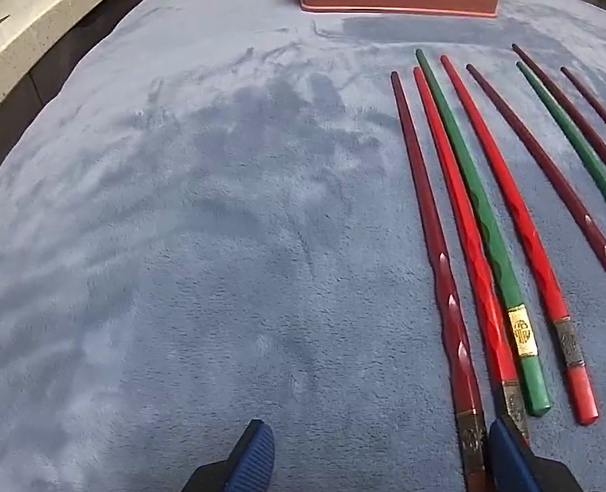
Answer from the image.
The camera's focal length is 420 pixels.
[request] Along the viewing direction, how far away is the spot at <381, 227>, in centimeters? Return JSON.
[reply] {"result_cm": 16.1}
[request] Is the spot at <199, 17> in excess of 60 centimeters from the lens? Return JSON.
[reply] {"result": false}
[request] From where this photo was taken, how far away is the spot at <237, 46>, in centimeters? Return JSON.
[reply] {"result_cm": 27.6}
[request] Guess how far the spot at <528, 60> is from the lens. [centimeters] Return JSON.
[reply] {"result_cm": 25.4}
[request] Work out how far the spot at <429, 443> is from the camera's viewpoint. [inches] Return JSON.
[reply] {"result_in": 4.3}
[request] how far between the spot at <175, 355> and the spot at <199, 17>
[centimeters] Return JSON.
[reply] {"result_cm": 32.6}
